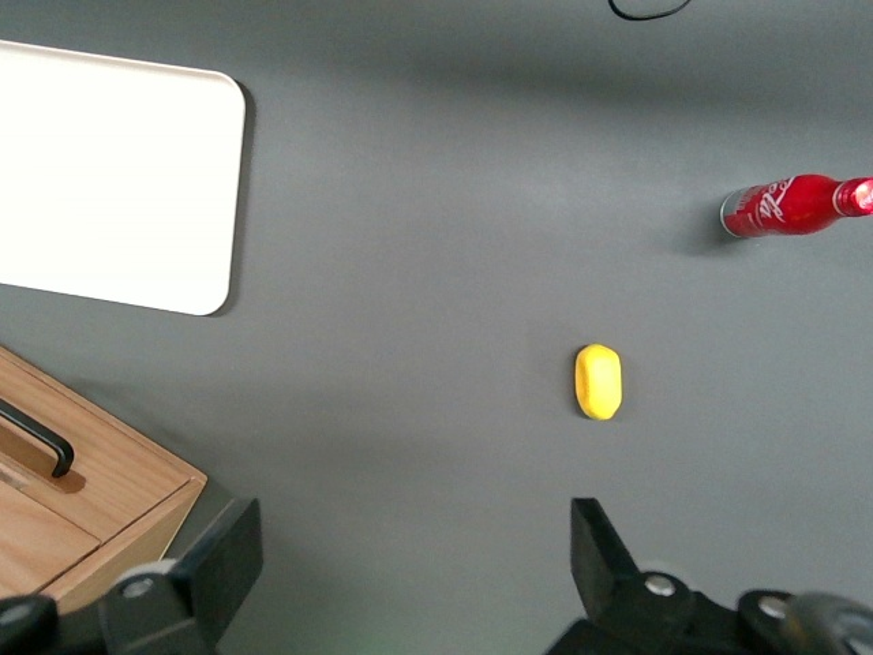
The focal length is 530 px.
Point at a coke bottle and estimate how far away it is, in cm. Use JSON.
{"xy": [791, 205], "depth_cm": 43.5}
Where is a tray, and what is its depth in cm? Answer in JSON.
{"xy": [123, 178], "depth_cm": 57.8}
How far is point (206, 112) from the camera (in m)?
0.564
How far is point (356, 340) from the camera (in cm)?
59.3
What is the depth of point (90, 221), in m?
0.587
